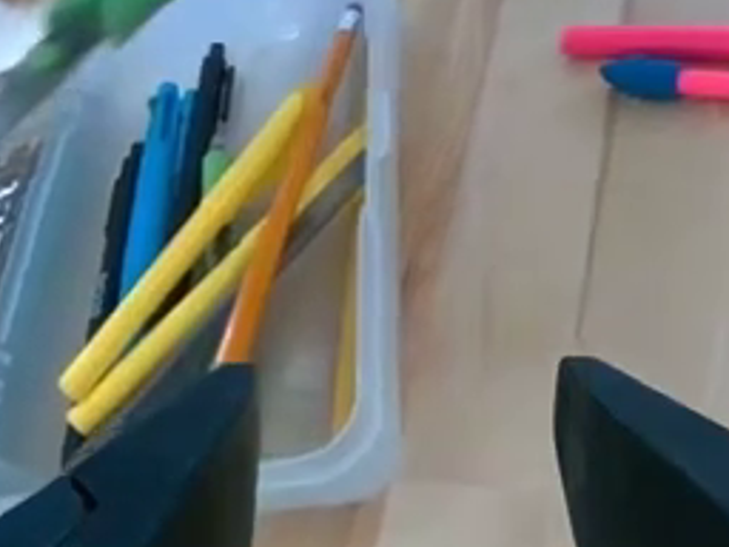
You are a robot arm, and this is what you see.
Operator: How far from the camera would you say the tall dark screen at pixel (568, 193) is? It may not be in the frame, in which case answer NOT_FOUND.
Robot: NOT_FOUND
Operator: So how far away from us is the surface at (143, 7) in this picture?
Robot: 9.9 in
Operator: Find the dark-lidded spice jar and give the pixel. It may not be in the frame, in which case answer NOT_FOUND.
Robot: NOT_FOUND
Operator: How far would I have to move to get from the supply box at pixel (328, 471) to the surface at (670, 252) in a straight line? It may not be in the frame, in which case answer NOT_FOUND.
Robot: 4.3 in
